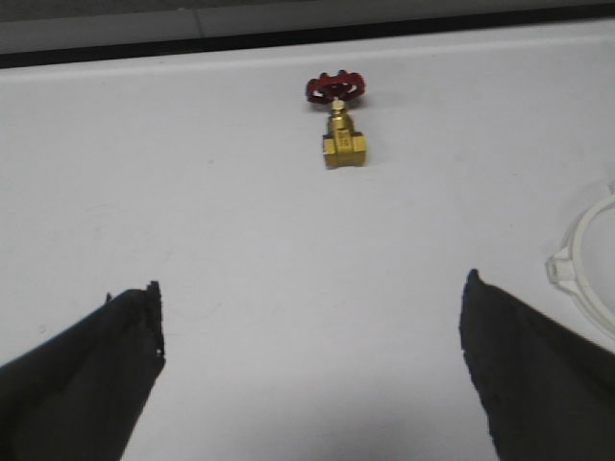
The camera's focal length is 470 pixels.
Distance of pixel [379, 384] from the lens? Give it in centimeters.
About 33.4 centimetres
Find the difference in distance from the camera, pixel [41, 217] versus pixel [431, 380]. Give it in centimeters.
About 5.3 centimetres
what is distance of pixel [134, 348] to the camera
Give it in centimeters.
About 9.4 centimetres
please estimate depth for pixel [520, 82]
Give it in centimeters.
About 43.0 centimetres
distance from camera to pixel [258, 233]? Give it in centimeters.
About 38.0 centimetres
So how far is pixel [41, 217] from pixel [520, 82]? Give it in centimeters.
About 42.9 centimetres
